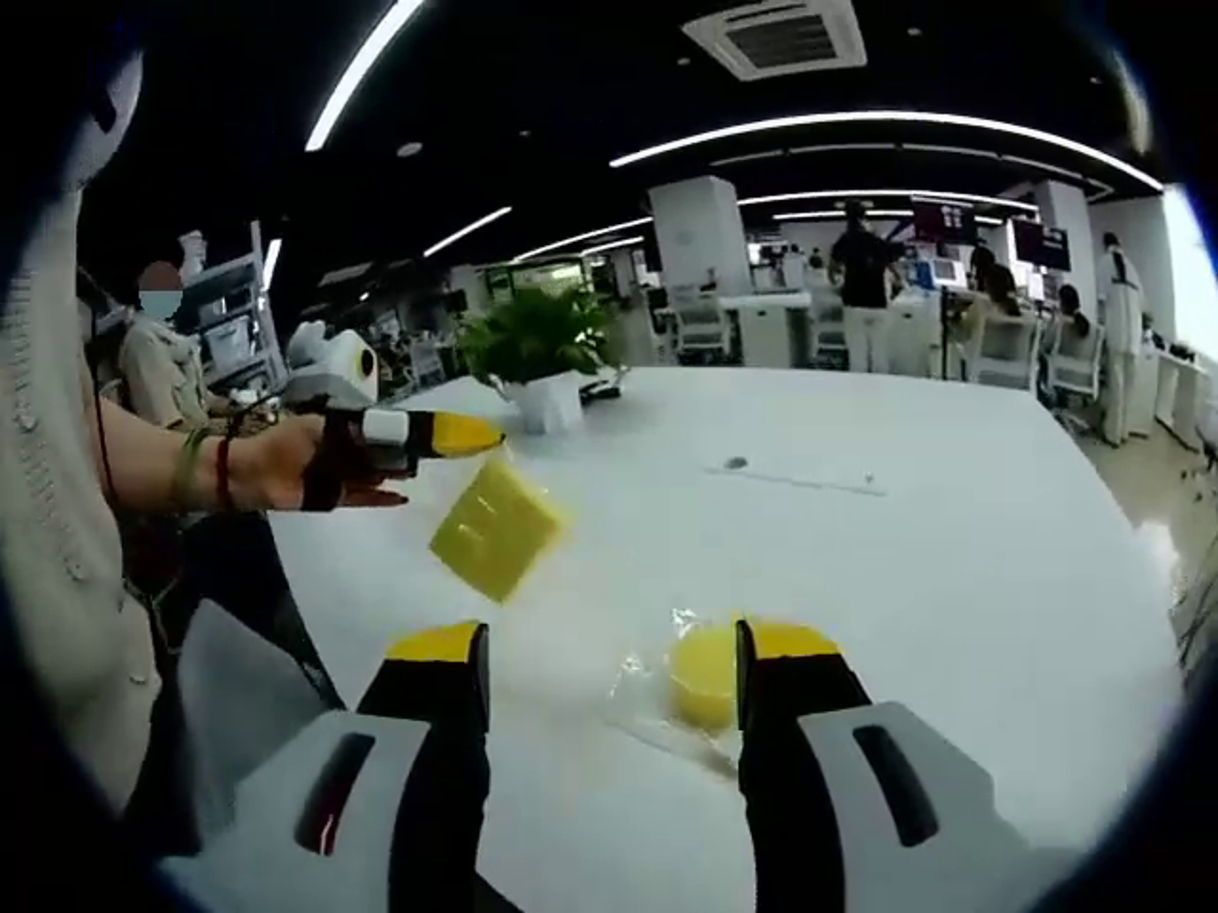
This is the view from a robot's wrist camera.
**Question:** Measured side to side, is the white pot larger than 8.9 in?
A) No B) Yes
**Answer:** A

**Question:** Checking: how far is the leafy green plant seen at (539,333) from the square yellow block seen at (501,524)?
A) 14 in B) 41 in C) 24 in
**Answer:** C

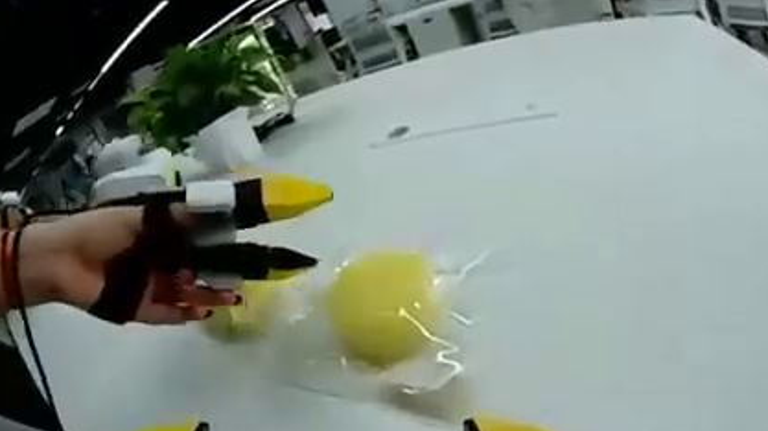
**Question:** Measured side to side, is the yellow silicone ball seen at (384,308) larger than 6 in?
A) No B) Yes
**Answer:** A

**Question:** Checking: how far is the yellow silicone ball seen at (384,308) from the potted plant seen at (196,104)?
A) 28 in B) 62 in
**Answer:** A

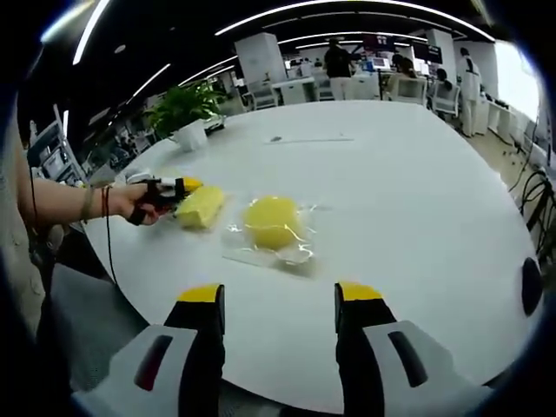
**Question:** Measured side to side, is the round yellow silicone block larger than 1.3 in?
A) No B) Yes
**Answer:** B

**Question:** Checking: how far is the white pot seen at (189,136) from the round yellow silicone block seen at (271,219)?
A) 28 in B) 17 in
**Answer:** A

